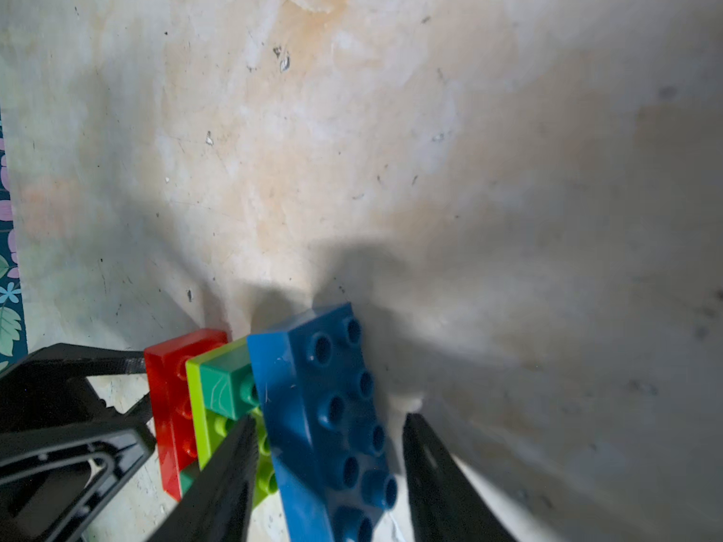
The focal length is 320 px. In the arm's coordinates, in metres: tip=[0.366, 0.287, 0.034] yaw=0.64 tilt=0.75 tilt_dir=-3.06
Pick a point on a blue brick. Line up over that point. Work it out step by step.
Blue brick: pixel (313, 380)
Spot straight below the gripper: (322, 431)
Offset right in the image ≈ 0.000 m
Offset up in the image ≈ 0.016 m
Image right, in the arm's axes = (cos(yaw), sin(yaw)) = (cos(0.64), sin(0.64)) = (0.802, 0.597)
Image up, in the arm's axes = (-sin(yaw), cos(yaw)) = (-0.597, 0.802)
Move = offset right × image right + offset up × image up = 0.000 × (0.802, 0.597) + 0.016 × (-0.597, 0.802) = (-0.010, 0.013) m
Target = tip + move = (0.366, 0.287) + (-0.010, 0.013) = (0.356, 0.300) m
Length of the move = √((-0.010)² + 0.013²) = 0.016 m
Lined up already (within 0.02 m)? 0.016 < 0.02, so yes
